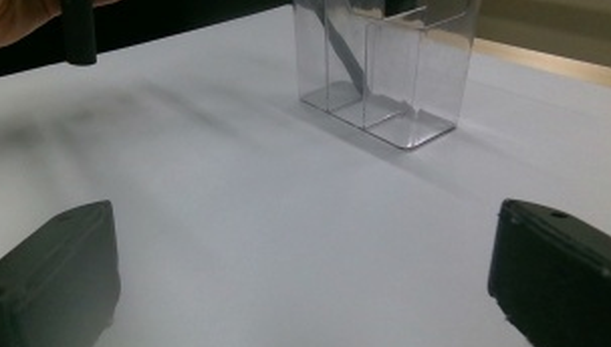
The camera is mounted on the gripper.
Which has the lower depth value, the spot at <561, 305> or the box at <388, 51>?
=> The spot at <561, 305> sits closer.
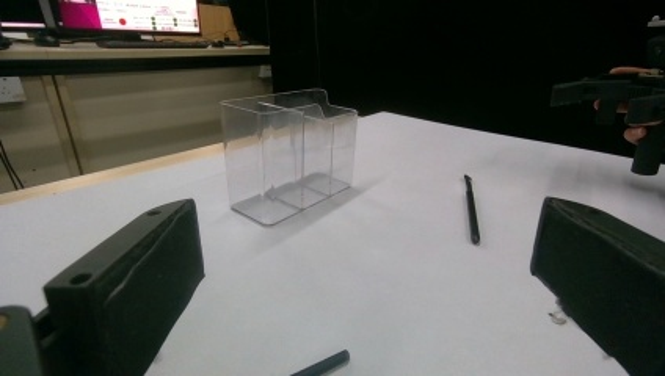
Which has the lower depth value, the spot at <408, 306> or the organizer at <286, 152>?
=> The spot at <408, 306> sits closer.
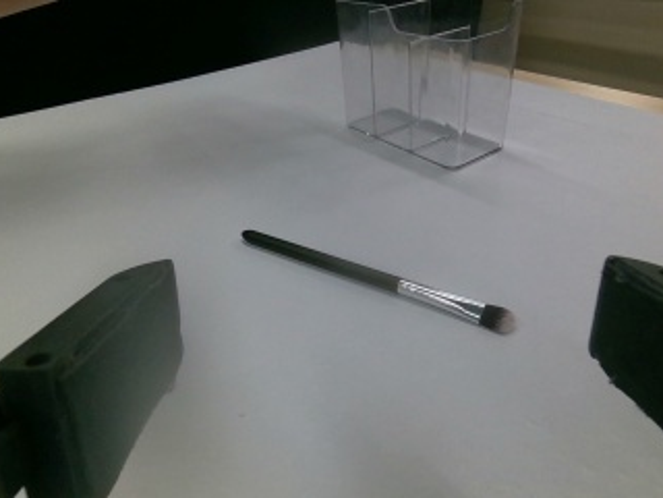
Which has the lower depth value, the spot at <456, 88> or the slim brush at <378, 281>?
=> The slim brush at <378, 281> sits closer.
